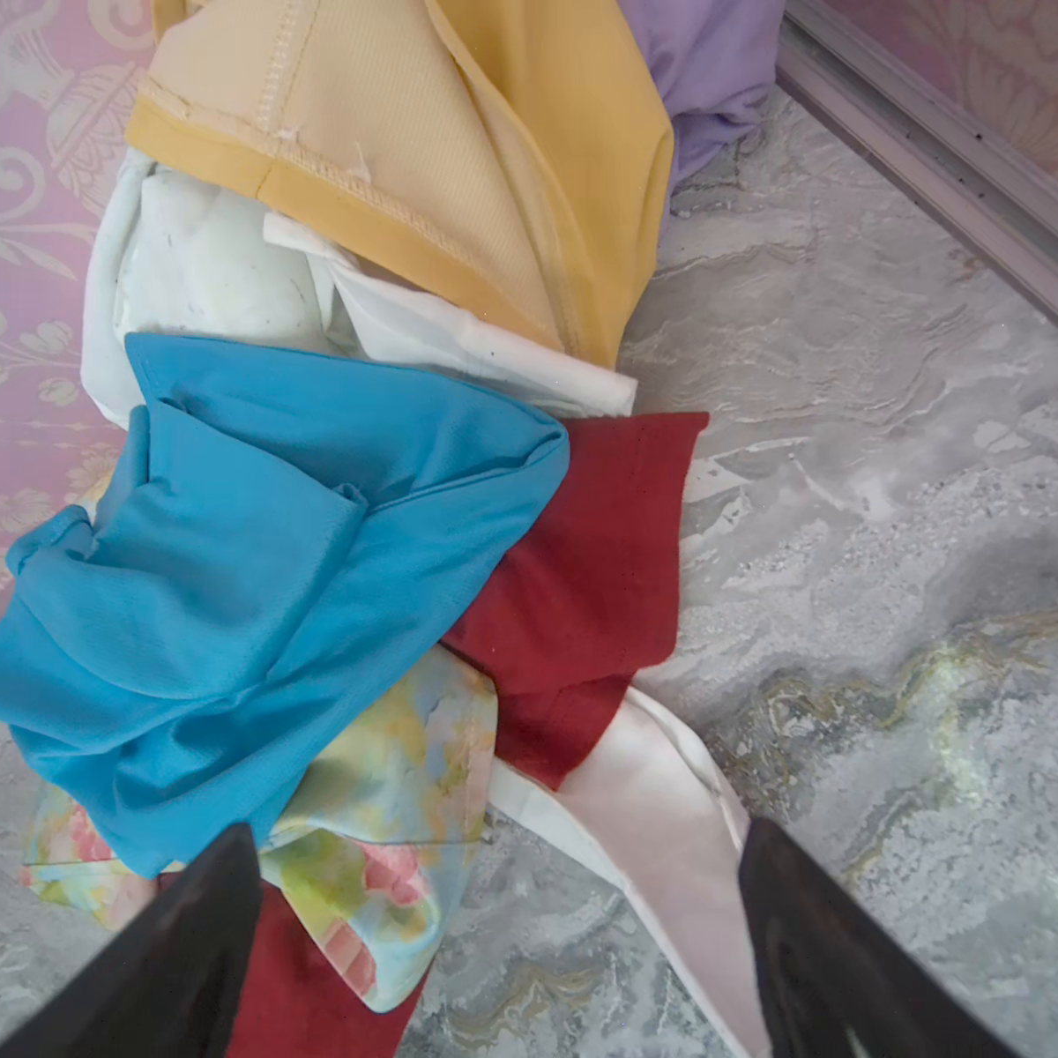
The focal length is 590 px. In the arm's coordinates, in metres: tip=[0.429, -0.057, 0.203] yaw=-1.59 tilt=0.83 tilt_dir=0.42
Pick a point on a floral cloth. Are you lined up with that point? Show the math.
Floral cloth: at (357, 817)
Spot straight below the gripper: (666, 748)
Gap right in the image ≈ -0.100 m
Gap up in the image ≈ -0.019 m
Image right, in the arm's axes = (cos(yaw), sin(yaw)) = (cos(-1.59), sin(-1.59)) = (-0.019, -1.000)
Image up, in the arm's axes = (-sin(yaw), cos(yaw)) = (1.000, -0.019)
Move = gap right × image right + gap up × image up = -0.100 × (-0.019, -1.000) + (-0.019) × (1.000, -0.019) = (-0.017, 0.100) m
Target = tip + move = (0.429, -0.057) + (-0.017, 0.100) = (0.412, 0.043) m
Length of the move = √((-0.017)² + 0.100²) = 0.101 m
Lined up (within 0.02 m)? 0.101 ≥ 0.02, so no
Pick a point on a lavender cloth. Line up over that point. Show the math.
Lavender cloth: at (710, 41)
Spot straight below the gripper: (666, 748)
Gap right in the image ≈ 0.050 m
Gap up in the image ≈ 0.281 m
Image right, in the arm's axes = (cos(yaw), sin(yaw)) = (cos(-1.59), sin(-1.59)) = (-0.019, -1.000)
Image up, in the arm's axes = (-sin(yaw), cos(yaw)) = (1.000, -0.019)
Move = gap right × image right + gap up × image up = 0.050 × (-0.019, -1.000) + 0.281 × (1.000, -0.019) = (0.280, -0.055) m
Target = tip + move = (0.429, -0.057) + (0.280, -0.055) = (0.709, -0.112) m
Length of the move = √(0.280² + (-0.055)²) = 0.285 m
Lined up already (within 0.02 m)? 0.285 ≥ 0.02, so no
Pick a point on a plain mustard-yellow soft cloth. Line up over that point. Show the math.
Plain mustard-yellow soft cloth: at (457, 134)
Spot straight below the gripper: (666, 748)
Gap right in the image ≈ -0.031 m
Gap up in the image ≈ 0.188 m
Image right, in the arm's axes = (cos(yaw), sin(yaw)) = (cos(-1.59), sin(-1.59)) = (-0.019, -1.000)
Image up, in the arm's axes = (-sin(yaw), cos(yaw)) = (1.000, -0.019)
Move = gap right × image right + gap up × image up = -0.031 × (-0.019, -1.000) + 0.188 × (1.000, -0.019) = (0.189, 0.027) m
Target = tip + move = (0.429, -0.057) + (0.189, 0.027) = (0.618, -0.030) m
Length of the move = √(0.189² + 0.027²) = 0.191 m
Lined up already (within 0.02 m)? 0.191 ≥ 0.02, so no
